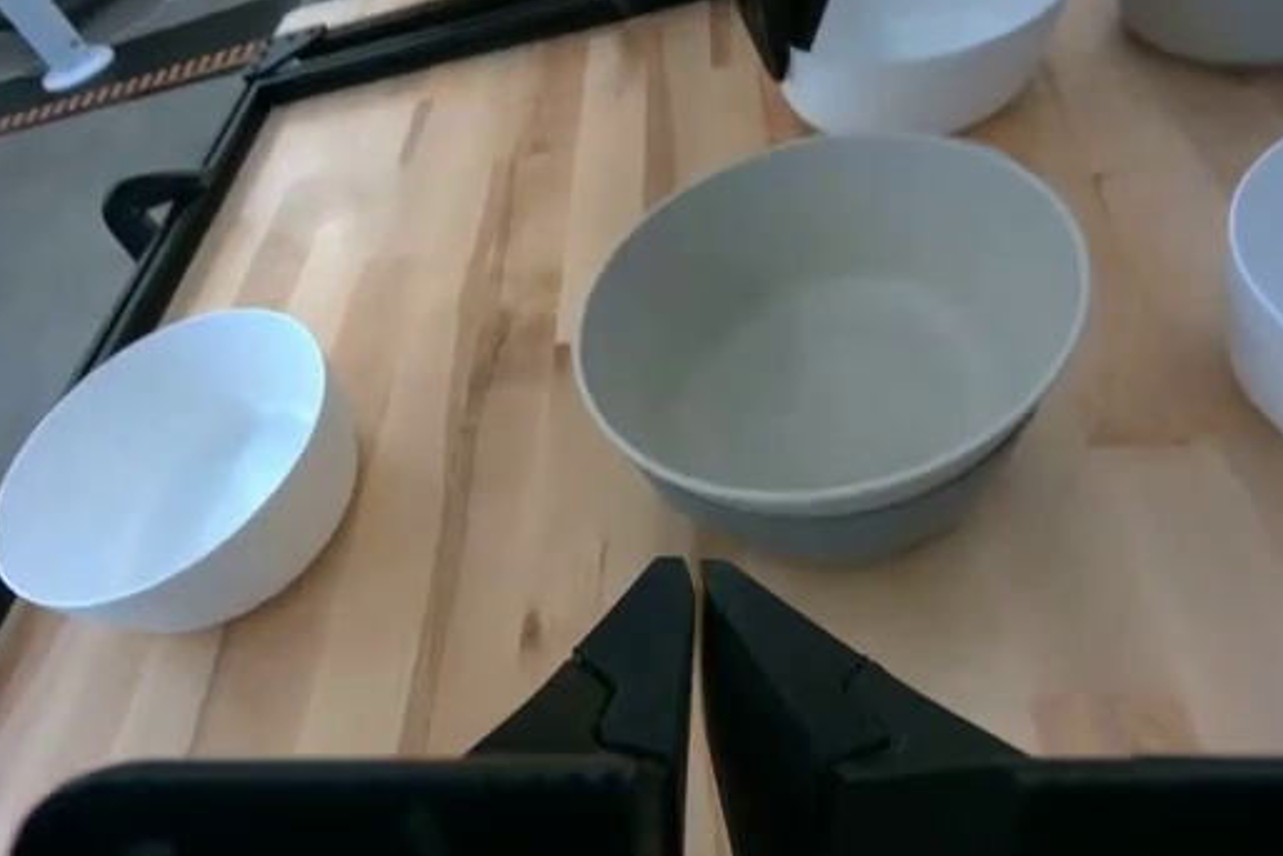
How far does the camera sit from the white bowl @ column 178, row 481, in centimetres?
approximately 41.1cm
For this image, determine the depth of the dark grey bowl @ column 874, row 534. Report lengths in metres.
approximately 0.273m
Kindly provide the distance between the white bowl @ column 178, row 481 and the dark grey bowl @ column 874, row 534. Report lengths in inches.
approximately 13.4in
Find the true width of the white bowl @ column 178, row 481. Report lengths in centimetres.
approximately 15.5cm
